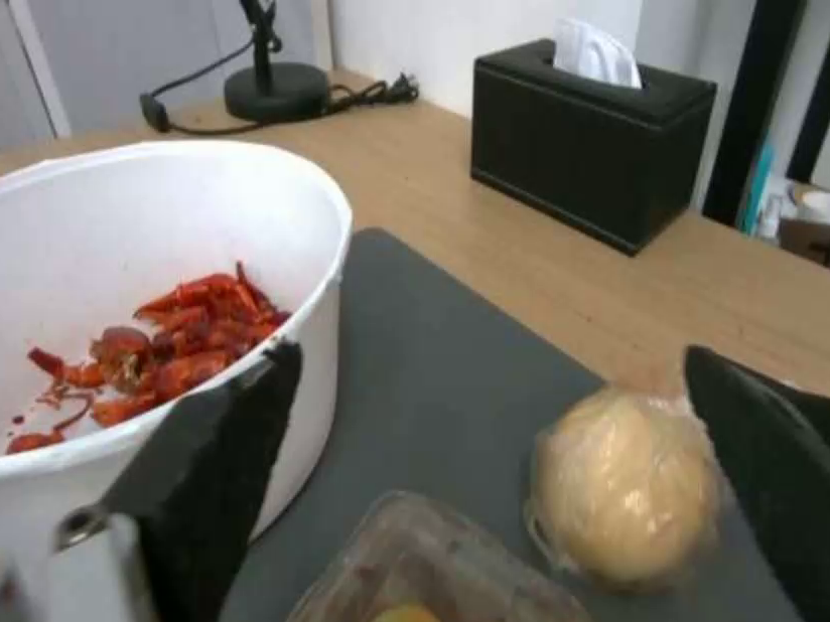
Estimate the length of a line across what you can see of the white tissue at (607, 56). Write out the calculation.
True span ≈ 8.8 cm
Opposite edges: (555, 40), (637, 66)
Apparent span = √((637 - 555)² + (66 - 40)²) = 86 px
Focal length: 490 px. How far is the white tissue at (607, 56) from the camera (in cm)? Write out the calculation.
Depth = focal length · true span / apparent span = 490 · 8.8 / 86 = 50.1 cm
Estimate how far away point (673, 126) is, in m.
0.42
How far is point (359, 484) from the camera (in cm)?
26.5
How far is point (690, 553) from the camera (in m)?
0.22
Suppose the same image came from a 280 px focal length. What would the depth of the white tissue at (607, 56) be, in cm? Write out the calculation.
Depth = focal length · true span / apparent span = 280 · 8.8 / 86 = 28.7 cm
